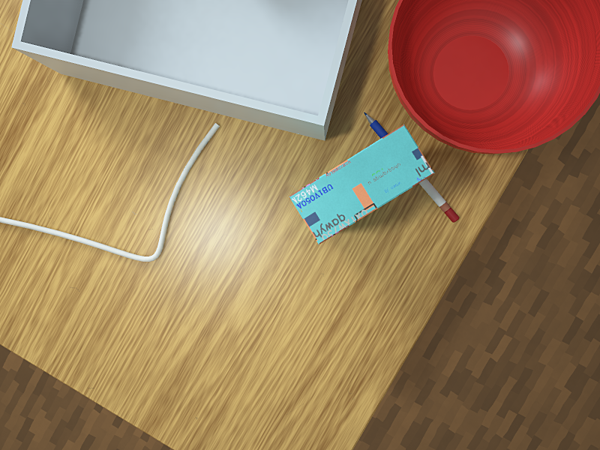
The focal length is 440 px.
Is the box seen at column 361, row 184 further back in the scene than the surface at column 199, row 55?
No.
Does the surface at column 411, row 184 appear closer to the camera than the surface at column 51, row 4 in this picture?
Yes.
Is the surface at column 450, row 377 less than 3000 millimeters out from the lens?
Yes.
